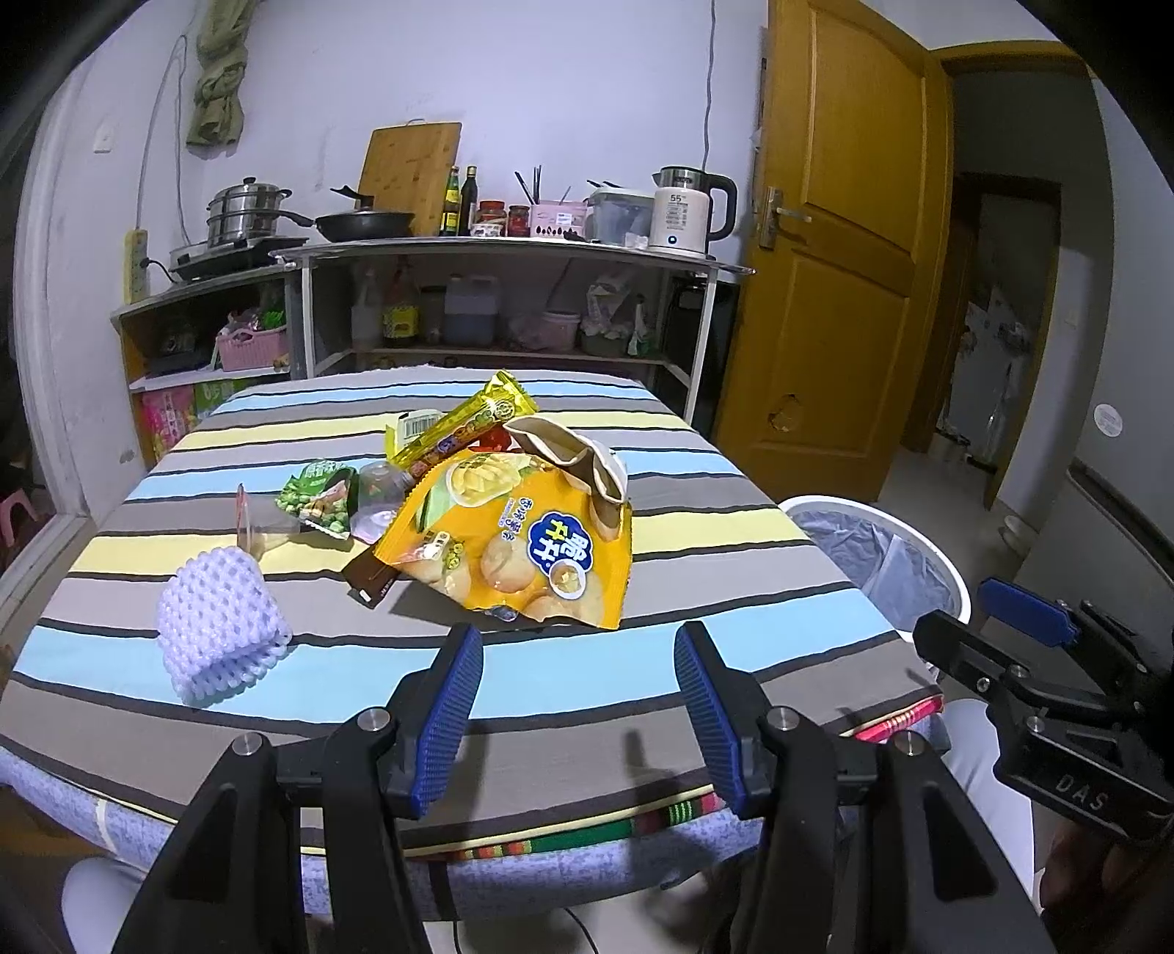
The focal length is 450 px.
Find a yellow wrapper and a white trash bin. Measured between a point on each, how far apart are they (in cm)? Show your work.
Yellow wrapper: pixel (507, 534), depth ~ 21.7 cm
White trash bin: pixel (899, 568), depth ~ 43.6 cm
Offset in the image plane ~ 41.6 cm
Depth offset = 43.6 - 21.7 = 21.9 cm
Distance = sqrt(offset in the image plane**2 + depth offset**2) = sqrt(41.6**2 + 21.9**2) = 47.0 cm
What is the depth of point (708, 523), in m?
0.322
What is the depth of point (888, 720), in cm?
16.7
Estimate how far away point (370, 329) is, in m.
1.173
